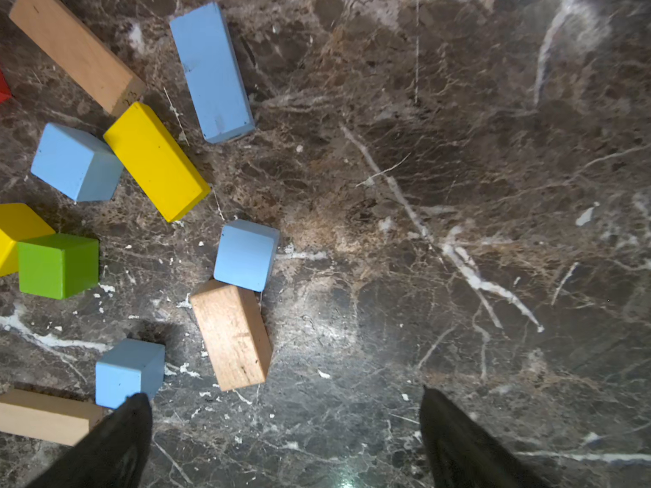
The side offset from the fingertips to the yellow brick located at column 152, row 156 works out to 79 millimetres to the left.
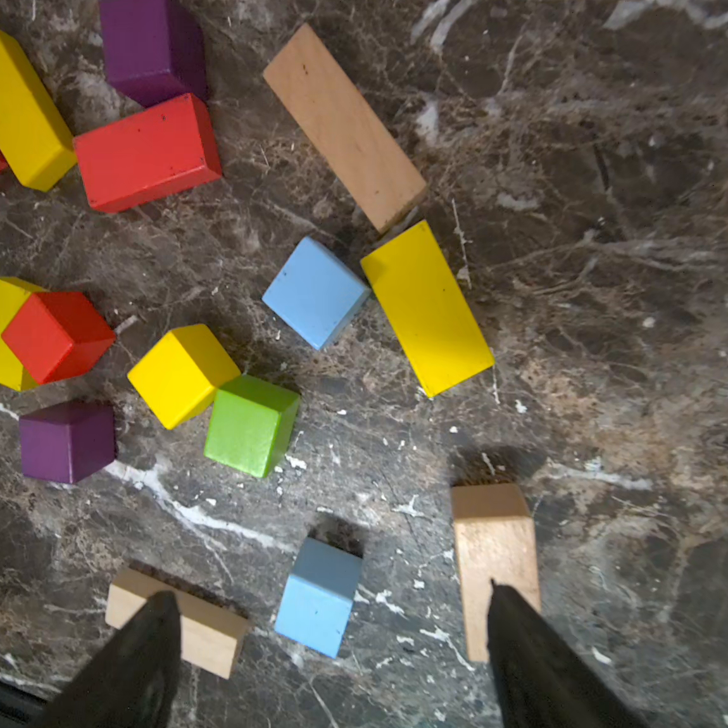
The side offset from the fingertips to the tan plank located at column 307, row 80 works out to 12 millimetres to the left.
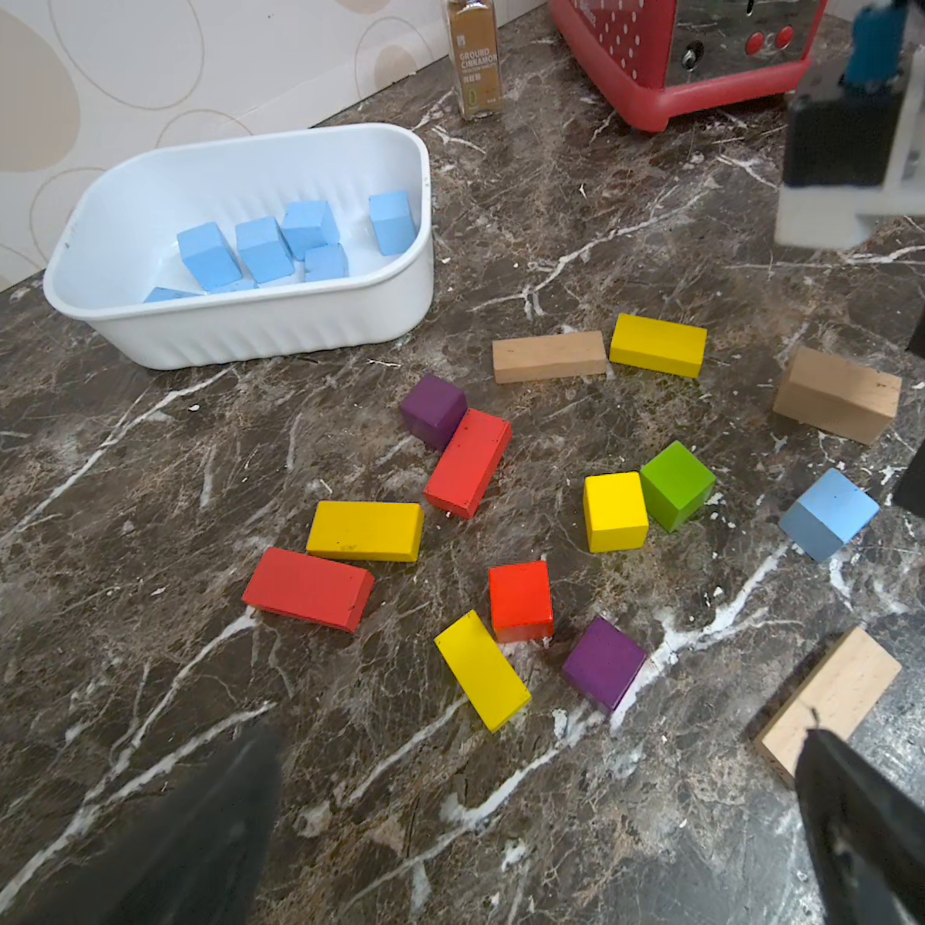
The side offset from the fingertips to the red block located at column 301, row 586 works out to 127 millimetres to the left.
